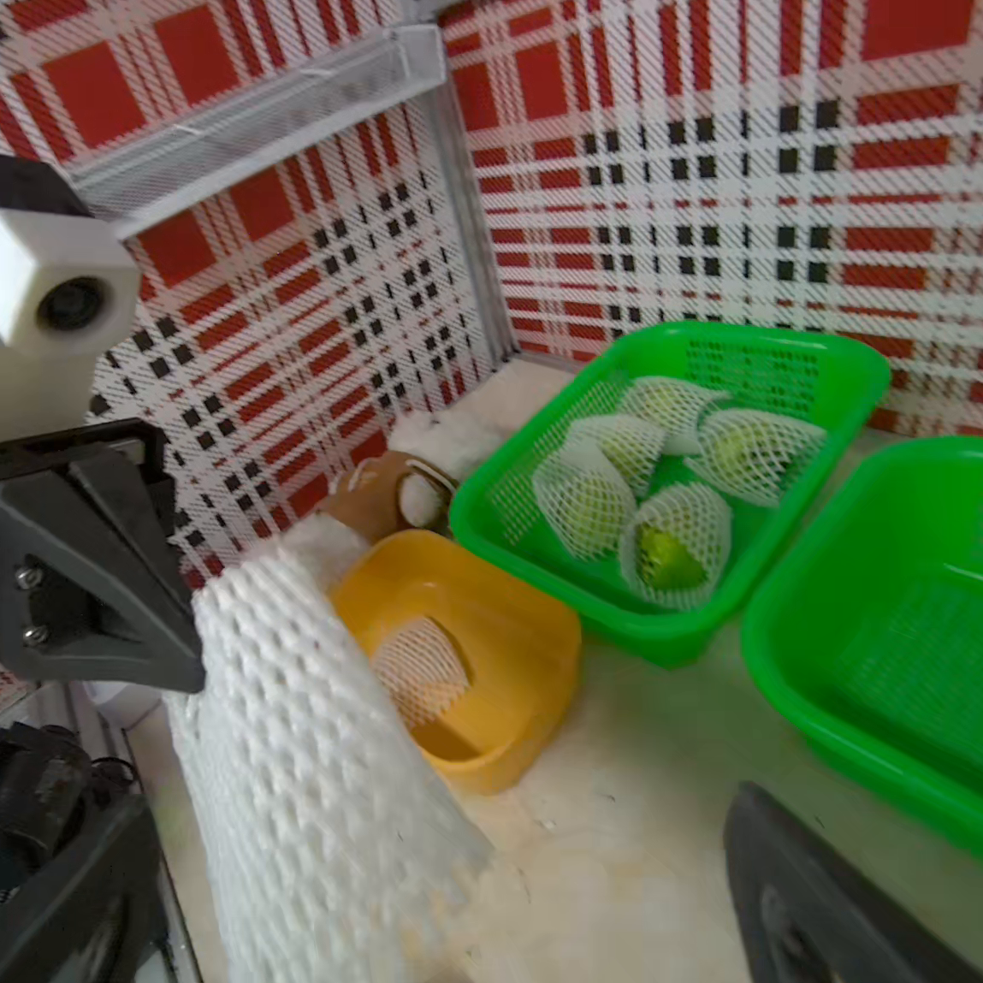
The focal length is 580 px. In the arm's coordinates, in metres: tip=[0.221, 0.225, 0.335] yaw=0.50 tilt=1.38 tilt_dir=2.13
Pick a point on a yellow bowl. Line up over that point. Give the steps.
Yellow bowl: pixel (528, 649)
Spot straight below the gripper: below the picture
Offset right in the picture ≈ -0.008 m
Offset up in the picture ≈ 0.288 m
Picture right, in the arm's axes = (cos(yaw), sin(yaw)) = (cos(0.50), sin(0.50)) = (0.878, 0.479)
Picture up, in the arm's axes = (-sin(yaw), cos(yaw)) = (-0.479, 0.878)
Move = offset right × picture right + offset up × picture up = -0.008 × (0.878, 0.479) + 0.288 × (-0.479, 0.878) = (-0.145, 0.249) m
Goal = tip + move = (0.221, 0.225) + (-0.145, 0.249) = (0.076, 0.474) m
Length of the move = √((-0.145)² + 0.249²) = 0.288 m
Lined up already (within 0.02 m)? 0.288 ≥ 0.02, so no
